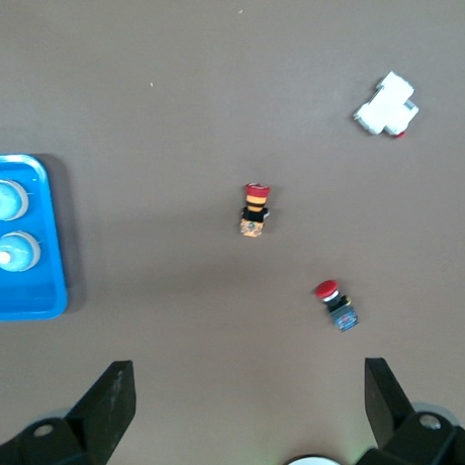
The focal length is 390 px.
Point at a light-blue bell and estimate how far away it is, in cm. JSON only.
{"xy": [2, 197], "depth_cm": 58.1}
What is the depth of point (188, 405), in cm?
68.7
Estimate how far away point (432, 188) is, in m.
0.603
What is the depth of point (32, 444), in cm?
9.8
